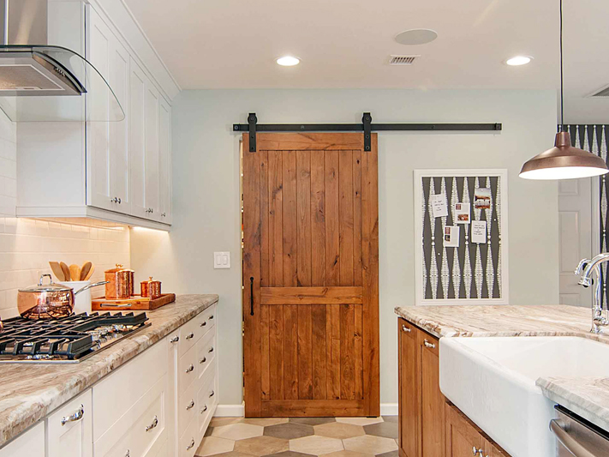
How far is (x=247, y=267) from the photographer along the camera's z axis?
4.03 m

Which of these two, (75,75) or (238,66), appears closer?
(75,75)

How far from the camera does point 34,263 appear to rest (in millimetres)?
2574

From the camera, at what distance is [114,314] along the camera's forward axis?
8.21 feet

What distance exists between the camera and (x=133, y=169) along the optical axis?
3052mm

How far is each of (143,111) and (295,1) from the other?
3.80 feet

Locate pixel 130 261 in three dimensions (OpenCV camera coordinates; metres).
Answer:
(-1.32, 0.25, 4.07)

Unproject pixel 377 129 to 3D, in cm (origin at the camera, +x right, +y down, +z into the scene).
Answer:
(55, -75, 415)

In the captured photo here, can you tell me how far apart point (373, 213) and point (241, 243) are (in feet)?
3.38

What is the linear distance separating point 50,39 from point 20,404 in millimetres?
1758

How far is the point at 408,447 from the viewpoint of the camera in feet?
8.81

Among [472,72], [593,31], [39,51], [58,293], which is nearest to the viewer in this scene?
[39,51]

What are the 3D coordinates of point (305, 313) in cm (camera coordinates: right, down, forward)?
(1, 64, 403)

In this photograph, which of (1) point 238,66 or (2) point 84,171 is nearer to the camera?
(2) point 84,171

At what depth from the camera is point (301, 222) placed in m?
4.06

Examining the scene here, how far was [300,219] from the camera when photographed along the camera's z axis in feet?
13.3

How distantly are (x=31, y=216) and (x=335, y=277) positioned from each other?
224cm

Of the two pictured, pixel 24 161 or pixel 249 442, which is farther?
pixel 249 442

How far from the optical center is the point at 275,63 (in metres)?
3.62

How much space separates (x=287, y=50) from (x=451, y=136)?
1.55 meters

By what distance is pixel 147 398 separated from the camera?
2018 mm

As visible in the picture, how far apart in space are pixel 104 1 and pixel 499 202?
10.1 feet

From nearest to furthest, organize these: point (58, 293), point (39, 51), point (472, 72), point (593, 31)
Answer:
point (39, 51) → point (58, 293) → point (593, 31) → point (472, 72)
